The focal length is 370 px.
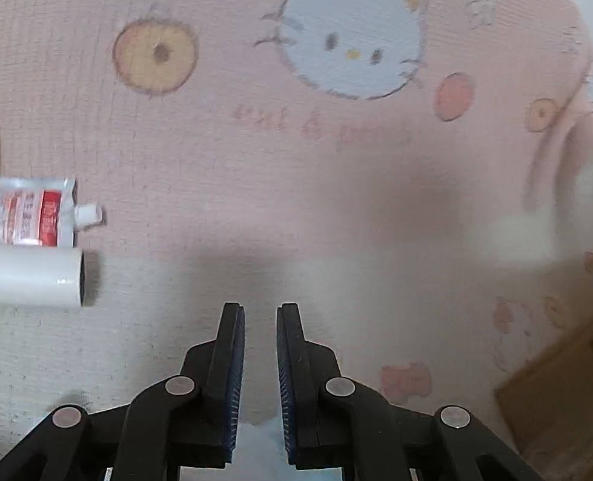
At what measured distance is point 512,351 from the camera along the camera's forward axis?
1.187 feet

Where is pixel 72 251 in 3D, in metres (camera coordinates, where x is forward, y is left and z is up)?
(0.209, 0.144, -0.009)

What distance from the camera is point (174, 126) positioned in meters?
0.280

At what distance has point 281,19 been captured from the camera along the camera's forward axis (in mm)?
280

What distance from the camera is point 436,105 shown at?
0.407 meters

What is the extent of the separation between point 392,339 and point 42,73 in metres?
0.367

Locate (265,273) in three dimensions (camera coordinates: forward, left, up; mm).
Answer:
(310, 26, -28)

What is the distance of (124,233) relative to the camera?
26.9cm

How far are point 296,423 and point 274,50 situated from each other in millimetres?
298

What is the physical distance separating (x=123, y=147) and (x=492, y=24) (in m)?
0.450

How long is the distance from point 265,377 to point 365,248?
179 millimetres

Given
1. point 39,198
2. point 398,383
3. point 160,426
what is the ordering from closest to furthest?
point 160,426 < point 39,198 < point 398,383

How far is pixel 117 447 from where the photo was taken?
64 mm

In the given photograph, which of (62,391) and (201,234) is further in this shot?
(201,234)

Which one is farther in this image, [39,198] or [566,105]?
[566,105]

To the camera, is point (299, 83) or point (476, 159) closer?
point (299, 83)

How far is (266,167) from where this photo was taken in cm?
33.3

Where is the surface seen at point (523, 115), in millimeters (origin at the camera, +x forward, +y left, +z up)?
(474, -352, 184)

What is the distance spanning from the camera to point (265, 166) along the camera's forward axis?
0.331 m

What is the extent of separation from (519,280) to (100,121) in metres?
0.526

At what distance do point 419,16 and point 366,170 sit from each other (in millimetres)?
184

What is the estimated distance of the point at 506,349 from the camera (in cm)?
36.2

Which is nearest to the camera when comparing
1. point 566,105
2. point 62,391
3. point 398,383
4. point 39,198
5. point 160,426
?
point 160,426
